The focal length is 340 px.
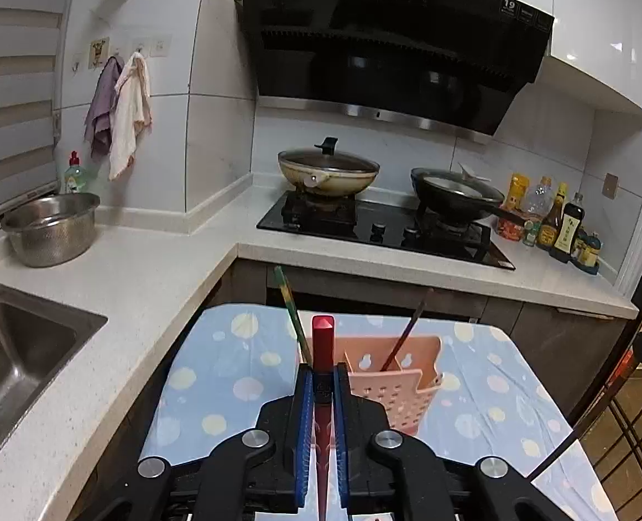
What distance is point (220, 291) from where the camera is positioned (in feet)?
2.461

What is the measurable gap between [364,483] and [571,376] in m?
1.282

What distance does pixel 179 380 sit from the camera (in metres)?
0.462

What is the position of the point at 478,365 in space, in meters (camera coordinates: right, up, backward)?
(0.304, -0.198, -0.583)

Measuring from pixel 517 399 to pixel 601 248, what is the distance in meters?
0.964

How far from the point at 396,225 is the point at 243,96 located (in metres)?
0.680

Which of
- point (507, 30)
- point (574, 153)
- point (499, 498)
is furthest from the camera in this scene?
point (574, 153)

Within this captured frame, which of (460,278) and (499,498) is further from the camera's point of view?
(460,278)

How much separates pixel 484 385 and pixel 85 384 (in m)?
0.638

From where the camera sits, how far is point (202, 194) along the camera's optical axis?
0.883 m

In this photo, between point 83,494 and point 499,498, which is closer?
point 499,498

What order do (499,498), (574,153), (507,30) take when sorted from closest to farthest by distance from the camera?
(499,498) → (507,30) → (574,153)

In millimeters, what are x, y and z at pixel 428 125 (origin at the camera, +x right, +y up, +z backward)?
(392, 502, -1138)

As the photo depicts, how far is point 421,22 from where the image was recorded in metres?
0.744

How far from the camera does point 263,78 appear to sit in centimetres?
107.3

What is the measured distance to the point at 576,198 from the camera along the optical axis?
97.5cm

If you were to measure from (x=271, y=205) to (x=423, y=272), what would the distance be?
0.556m

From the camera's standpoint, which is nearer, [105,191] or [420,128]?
[105,191]

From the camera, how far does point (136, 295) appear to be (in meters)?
0.552

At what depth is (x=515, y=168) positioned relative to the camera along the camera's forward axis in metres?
1.208

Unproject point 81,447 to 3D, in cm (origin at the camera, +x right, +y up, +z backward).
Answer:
(-26.8, -20.1, -26.4)

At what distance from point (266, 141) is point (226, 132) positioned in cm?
31.4

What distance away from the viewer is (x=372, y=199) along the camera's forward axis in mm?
1317
